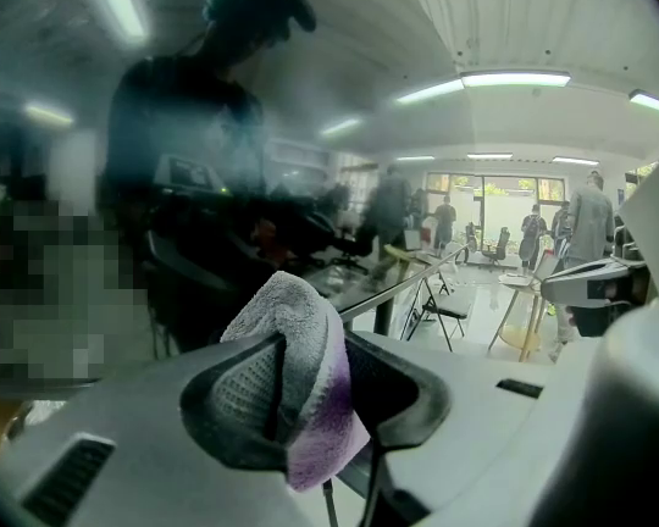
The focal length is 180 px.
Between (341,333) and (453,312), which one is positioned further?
(453,312)

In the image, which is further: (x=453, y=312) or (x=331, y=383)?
(x=453, y=312)

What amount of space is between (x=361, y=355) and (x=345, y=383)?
0.019 meters

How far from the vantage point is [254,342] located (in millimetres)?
81

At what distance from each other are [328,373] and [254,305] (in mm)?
54

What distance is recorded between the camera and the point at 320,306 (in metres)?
0.103

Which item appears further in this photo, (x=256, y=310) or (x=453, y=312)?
(x=453, y=312)

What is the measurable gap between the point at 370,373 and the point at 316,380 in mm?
25

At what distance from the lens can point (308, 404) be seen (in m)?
0.076

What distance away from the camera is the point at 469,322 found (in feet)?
6.680

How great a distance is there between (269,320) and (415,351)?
7.3 cm

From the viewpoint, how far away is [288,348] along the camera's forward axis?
8.9cm

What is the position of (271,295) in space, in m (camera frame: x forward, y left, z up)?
(0.101, 0.032, -0.019)

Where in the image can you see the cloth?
[295, 334]

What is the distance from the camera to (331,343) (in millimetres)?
93

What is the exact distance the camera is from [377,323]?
21.97 inches

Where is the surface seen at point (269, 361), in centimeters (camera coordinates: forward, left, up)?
(8.1, 2.8, -4.7)

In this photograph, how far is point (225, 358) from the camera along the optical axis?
0.066 metres
